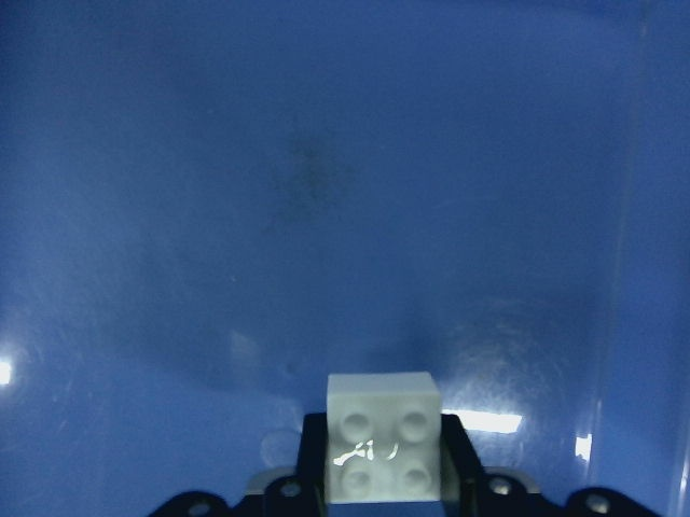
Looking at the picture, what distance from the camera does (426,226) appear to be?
0.546 feet

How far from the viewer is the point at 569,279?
170 millimetres

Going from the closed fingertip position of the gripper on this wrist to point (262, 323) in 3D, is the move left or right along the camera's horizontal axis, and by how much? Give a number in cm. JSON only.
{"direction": "left", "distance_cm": 4.1}

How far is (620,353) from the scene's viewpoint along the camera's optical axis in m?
0.172

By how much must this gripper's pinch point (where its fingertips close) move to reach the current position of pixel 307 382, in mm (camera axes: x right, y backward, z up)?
(-26, -9, 16)

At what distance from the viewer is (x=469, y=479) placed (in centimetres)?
11.9

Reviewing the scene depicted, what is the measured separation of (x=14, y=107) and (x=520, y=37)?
6.47 inches

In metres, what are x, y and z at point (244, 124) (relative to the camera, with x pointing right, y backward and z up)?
(-0.034, -0.162, 0.043)

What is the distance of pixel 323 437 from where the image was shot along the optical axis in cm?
14.2

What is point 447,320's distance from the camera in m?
0.170

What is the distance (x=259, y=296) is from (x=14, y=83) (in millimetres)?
103

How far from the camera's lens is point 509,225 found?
0.168 metres

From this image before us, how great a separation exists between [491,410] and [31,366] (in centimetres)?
15.6

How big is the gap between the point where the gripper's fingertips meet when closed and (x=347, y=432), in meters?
0.027

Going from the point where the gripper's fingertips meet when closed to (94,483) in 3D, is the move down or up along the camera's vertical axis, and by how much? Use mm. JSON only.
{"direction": "down", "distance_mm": 19}

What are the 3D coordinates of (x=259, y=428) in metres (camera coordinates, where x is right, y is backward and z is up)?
(-0.031, -0.171, -0.058)

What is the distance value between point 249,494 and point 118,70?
133 millimetres

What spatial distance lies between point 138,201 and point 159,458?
0.286 ft

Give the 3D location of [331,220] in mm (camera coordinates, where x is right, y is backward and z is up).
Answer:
(-6, -165, 12)

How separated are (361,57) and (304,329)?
9.1 cm

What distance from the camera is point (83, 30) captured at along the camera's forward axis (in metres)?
0.157

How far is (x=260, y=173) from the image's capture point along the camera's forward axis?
0.163 metres
